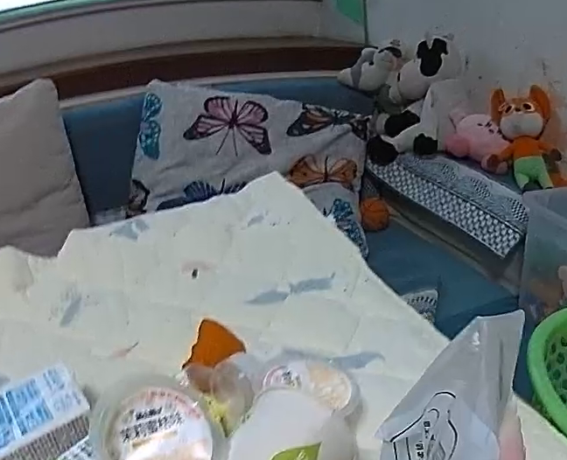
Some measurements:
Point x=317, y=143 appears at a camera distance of 1.37 meters.
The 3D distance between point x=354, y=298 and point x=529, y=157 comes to 0.89 meters.
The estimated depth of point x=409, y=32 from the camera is 1.62 meters.
